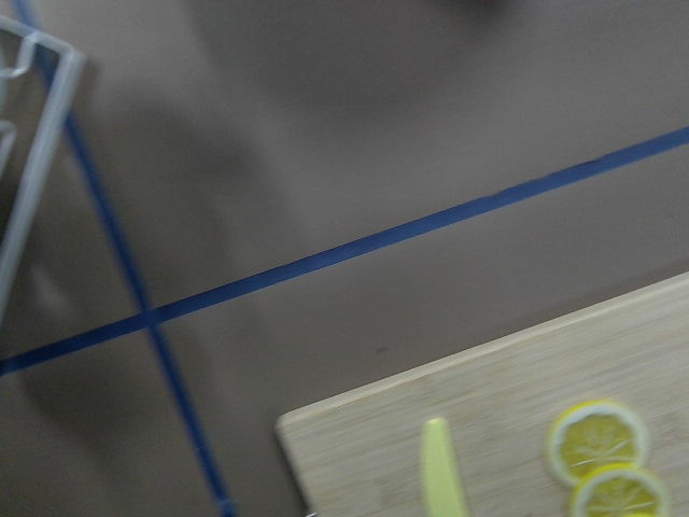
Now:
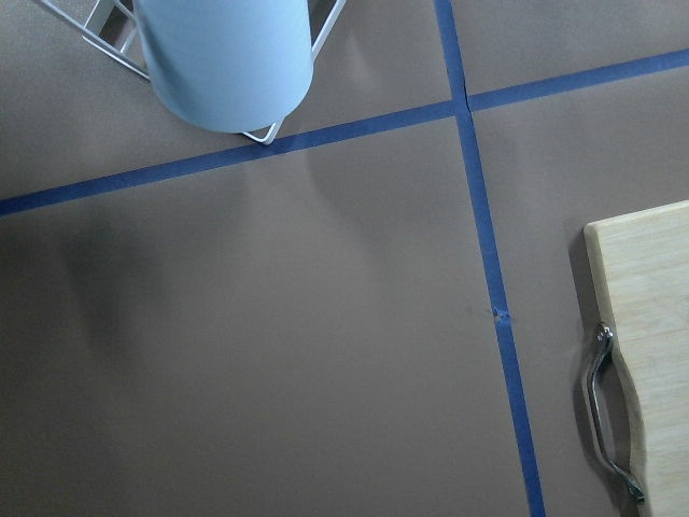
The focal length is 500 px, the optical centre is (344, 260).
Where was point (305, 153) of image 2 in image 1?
[16, 377]
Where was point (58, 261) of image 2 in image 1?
out of view
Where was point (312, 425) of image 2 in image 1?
out of view
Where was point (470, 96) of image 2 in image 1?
[157, 308]
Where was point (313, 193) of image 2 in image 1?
[30, 412]
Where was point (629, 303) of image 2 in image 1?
[324, 491]
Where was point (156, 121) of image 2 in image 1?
out of view
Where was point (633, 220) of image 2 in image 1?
[313, 415]
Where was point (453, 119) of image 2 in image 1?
[145, 330]
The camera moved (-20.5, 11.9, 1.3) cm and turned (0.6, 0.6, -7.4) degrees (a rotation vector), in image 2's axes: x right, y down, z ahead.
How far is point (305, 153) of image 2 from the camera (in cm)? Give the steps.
In image 1: (16, 377)
Lens distortion: small
With the camera's turn undone = (16, 377) rotated by (-0.6, -0.6, 7.4) degrees = (-5, 339)
Shift in x = -5 − 305 = -310 px
Pixels from centre = -5 − 344 = -349 px
Depth = (focal length × move right − pixels from centre × move ahead) ÷ shift = (500 × (-20.5) − (-349) × 1.3) ÷ (-310) = (-10250 − (-453.7)) ÷ (-310) = -9796.3 ÷ (-310) = 31.6 cm
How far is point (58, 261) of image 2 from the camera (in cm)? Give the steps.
In image 1: out of view, so can't triangulate
Depth ≈ 32.4 cm
